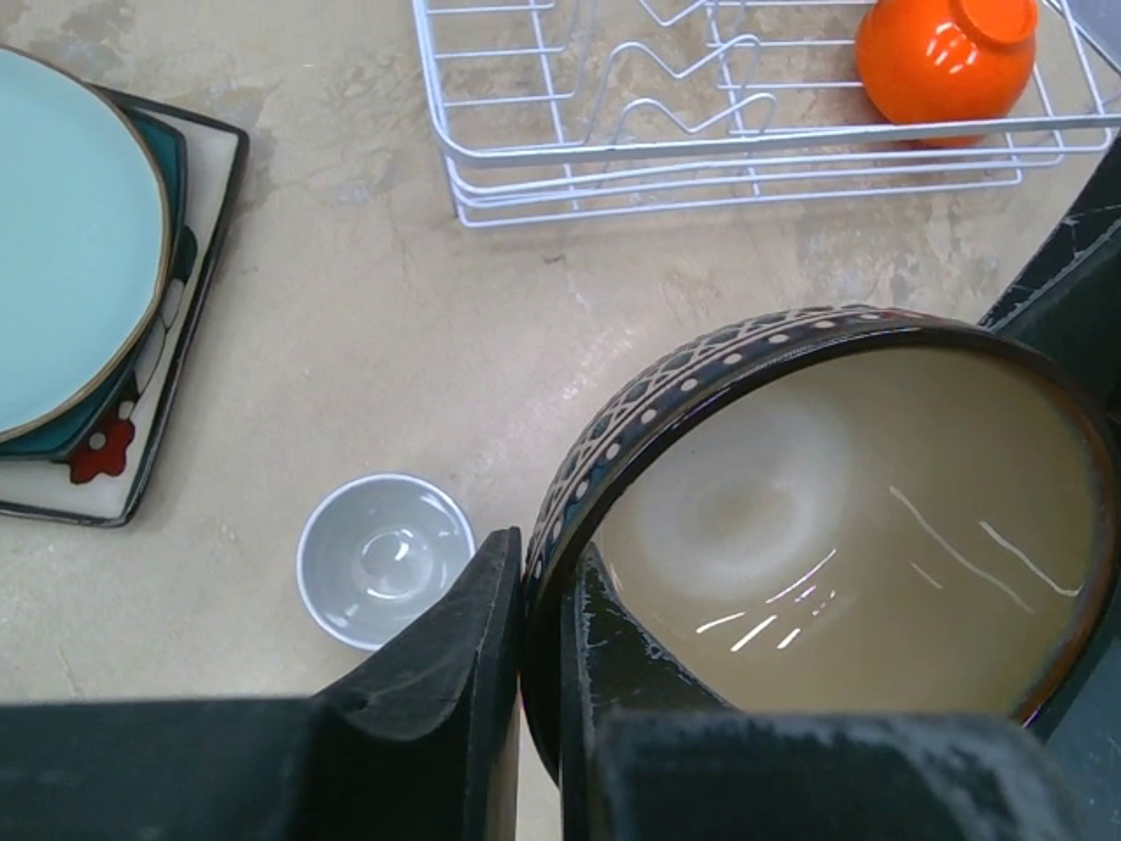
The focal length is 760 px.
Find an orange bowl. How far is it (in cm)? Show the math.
Pixel: (944, 51)
Edges: (857, 62), (1032, 62)
Apparent size = 1032 - 857 = 175 px
True size ≈ 9.8 cm
Depth = focal length · true size / apparent size = 760 · 9.8 / 175 = 42.6 cm
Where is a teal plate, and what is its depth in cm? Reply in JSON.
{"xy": [0, 197], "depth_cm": 34.4}
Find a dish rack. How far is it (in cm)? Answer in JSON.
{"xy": [624, 106], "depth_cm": 46.3}
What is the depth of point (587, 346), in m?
0.426
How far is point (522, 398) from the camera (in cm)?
41.2
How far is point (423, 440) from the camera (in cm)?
39.6
